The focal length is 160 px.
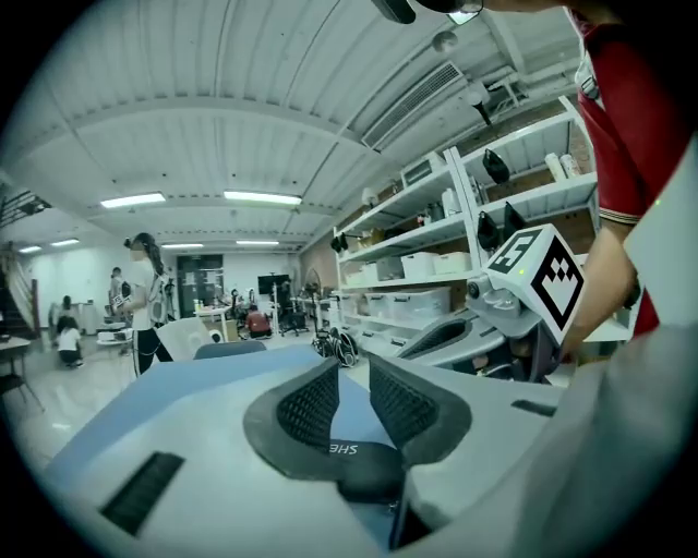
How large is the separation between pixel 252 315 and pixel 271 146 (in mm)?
3283

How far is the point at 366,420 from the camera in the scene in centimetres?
22.9

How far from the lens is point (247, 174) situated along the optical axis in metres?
2.225

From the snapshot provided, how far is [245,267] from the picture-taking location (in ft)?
15.822

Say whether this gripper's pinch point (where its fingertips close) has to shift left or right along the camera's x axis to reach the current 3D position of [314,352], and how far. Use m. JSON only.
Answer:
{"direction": "left", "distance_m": 0.143}

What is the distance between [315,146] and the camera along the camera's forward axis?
194.5 centimetres

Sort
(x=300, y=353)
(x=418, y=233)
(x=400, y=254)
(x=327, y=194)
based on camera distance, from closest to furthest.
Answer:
(x=300, y=353) → (x=418, y=233) → (x=400, y=254) → (x=327, y=194)

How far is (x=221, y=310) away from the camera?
2.779 meters

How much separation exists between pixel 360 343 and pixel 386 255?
1.378 meters

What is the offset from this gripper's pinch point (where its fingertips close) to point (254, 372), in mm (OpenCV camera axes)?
(-296, 233, 297)

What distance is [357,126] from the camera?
166.7 cm

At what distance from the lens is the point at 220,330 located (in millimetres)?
2826

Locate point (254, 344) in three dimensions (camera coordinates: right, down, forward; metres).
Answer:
(-0.408, 0.291, 0.604)

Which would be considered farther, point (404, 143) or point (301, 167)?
point (301, 167)

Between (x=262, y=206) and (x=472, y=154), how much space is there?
3482 millimetres

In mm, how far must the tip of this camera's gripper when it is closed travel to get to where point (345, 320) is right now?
2657

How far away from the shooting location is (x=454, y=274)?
1158 mm

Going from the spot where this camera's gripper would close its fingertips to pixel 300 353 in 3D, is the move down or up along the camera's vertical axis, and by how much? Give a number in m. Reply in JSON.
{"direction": "down", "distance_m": 0.230}

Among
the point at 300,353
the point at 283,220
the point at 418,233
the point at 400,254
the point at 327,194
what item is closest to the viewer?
the point at 300,353

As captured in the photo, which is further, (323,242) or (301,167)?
(323,242)

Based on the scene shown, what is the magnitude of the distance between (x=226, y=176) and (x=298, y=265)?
3.837m

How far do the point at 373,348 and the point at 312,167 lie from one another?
9.469 ft

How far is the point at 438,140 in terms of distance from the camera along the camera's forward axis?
5.215ft

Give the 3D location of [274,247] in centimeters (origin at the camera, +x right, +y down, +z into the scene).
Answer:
(-263.1, -94.7, 525.4)

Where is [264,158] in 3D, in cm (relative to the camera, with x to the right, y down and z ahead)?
(-129.7, -174.4, 197.5)

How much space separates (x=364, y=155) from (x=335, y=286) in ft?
10.268

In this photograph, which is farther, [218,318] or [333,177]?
[218,318]
